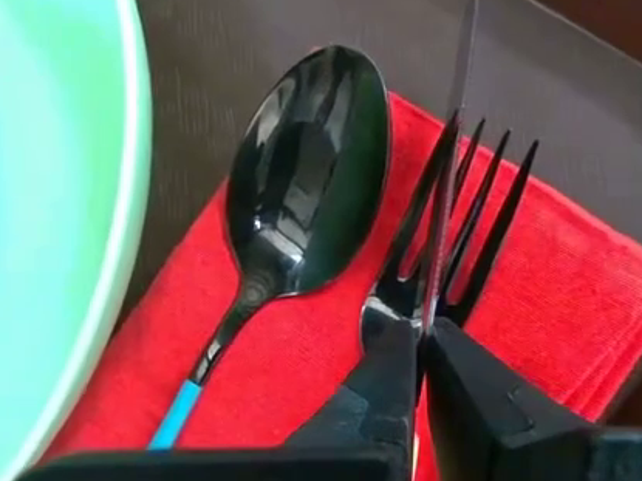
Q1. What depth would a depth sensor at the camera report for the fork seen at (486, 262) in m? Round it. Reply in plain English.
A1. It's 0.12 meters away.

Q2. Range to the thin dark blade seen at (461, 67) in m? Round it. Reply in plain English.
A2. The depth is 0.14 meters.

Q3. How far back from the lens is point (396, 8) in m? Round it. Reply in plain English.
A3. Looks like 0.15 meters.

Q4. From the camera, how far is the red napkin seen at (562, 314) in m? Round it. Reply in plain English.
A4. Its depth is about 0.11 meters.

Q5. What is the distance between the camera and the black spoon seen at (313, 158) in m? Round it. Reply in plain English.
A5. Maybe 0.13 meters.

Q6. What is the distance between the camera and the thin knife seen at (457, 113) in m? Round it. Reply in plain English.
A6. Approximately 0.13 meters.

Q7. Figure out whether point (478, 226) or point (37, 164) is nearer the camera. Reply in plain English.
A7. Point (478, 226) is the nearer one.

